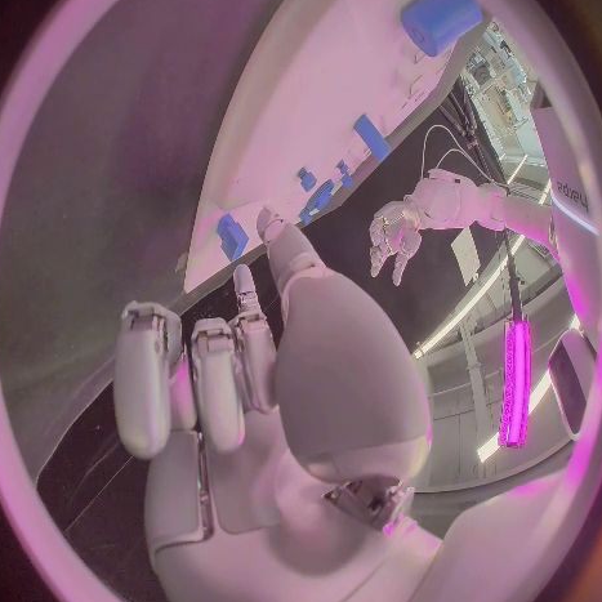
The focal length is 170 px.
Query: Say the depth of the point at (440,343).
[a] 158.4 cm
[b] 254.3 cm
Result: [b]
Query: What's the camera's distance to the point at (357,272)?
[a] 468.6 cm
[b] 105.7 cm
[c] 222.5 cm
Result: [b]
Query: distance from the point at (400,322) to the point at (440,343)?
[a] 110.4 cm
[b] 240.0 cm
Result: [b]
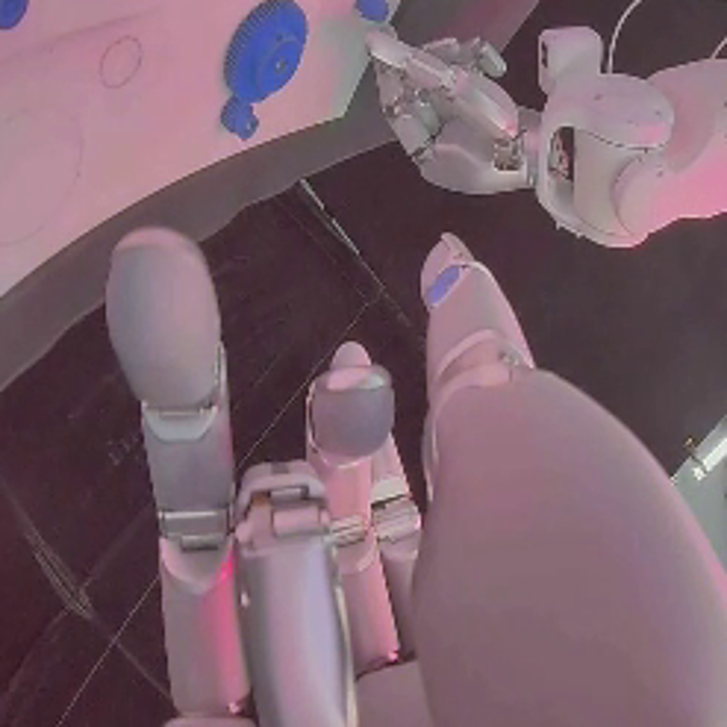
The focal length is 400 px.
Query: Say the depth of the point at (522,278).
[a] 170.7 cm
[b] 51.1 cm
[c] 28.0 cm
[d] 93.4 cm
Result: [d]
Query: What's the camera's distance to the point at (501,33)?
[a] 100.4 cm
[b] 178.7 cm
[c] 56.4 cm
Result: [c]
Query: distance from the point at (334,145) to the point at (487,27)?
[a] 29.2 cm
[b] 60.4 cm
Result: [a]
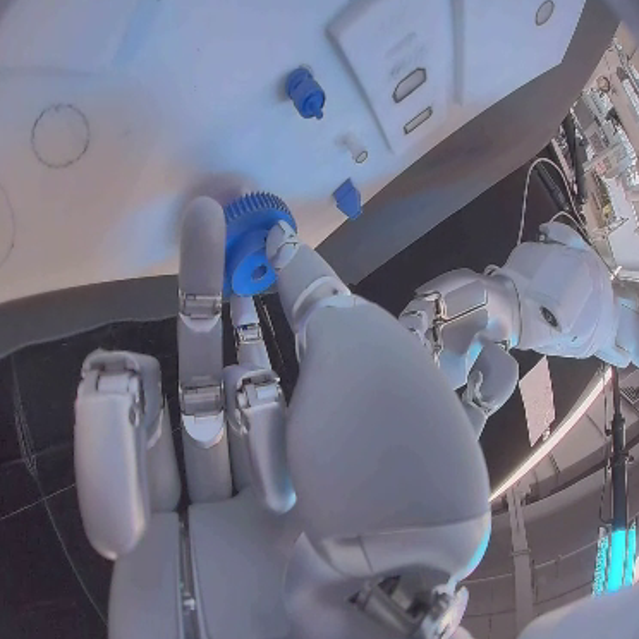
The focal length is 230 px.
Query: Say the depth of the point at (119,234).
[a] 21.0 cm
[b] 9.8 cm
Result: [b]
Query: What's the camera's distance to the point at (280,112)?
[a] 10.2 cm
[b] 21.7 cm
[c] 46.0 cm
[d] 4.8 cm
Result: [a]
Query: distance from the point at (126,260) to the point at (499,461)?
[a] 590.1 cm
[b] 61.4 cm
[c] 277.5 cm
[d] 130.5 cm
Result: [d]
